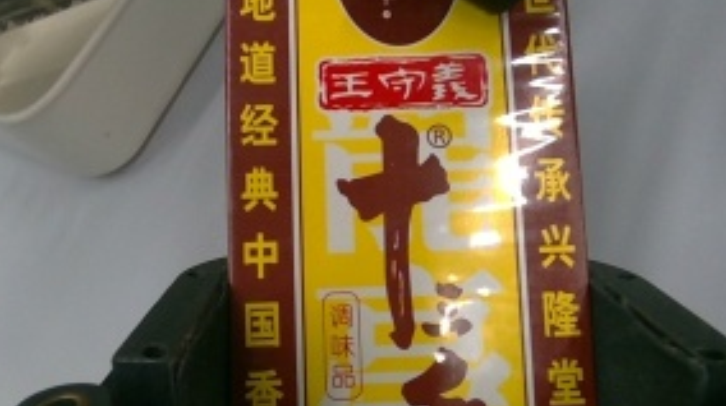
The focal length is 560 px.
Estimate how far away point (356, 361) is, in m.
0.080
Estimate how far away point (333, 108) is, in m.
0.083
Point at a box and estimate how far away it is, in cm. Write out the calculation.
Pixel: (415, 399)
Edges: (232, 239), (584, 233)
Size in pixels = sqrt((584 - 232)^2 + (239 - 233)^2) = 352 px
True size ≈ 5.2 cm
Depth = focal length * true size / size in pixels = 560 * 5.2 / 352 = 8.3 cm
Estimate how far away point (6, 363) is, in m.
0.212
